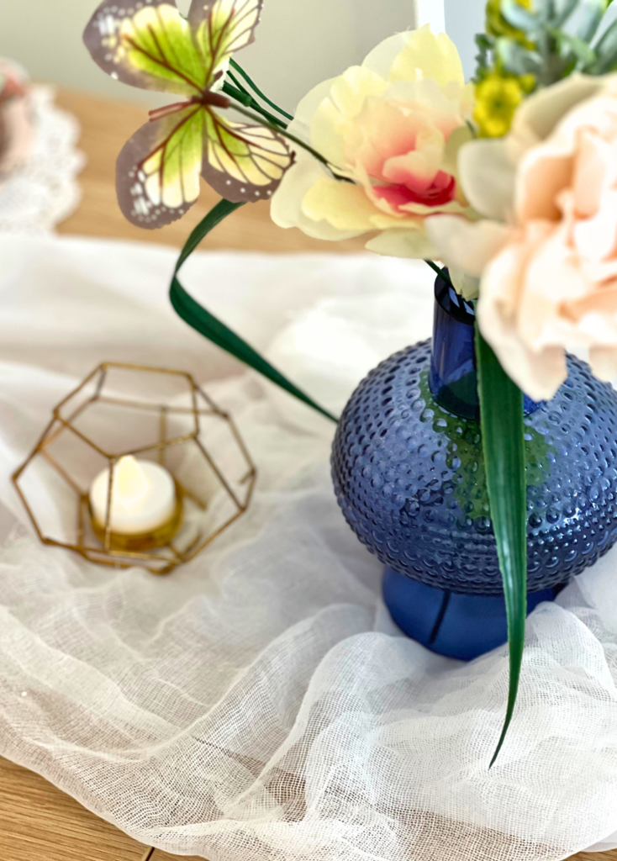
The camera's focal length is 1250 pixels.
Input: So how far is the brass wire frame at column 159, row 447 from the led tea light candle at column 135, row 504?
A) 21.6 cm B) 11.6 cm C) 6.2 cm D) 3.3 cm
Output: D
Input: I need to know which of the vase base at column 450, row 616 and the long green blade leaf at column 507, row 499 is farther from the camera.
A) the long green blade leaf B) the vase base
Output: B
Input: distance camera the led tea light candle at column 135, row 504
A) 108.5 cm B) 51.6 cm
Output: B
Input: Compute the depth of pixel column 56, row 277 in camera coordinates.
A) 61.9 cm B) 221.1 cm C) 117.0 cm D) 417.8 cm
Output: A
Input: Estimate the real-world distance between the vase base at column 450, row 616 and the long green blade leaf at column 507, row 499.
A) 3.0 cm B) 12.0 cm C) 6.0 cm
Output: B
